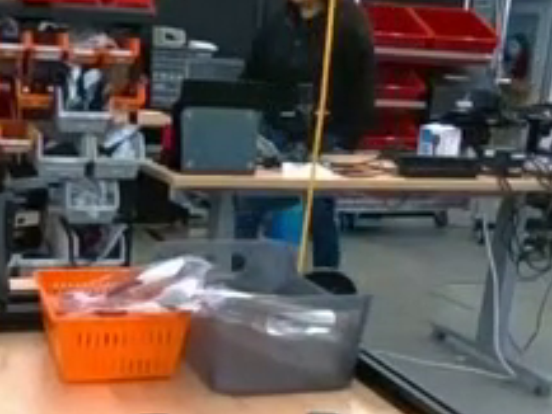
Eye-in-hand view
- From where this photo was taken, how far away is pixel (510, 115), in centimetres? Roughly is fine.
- It's roughly 326 centimetres from the lens.
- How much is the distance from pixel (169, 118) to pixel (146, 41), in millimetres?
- About 242 millimetres apart.
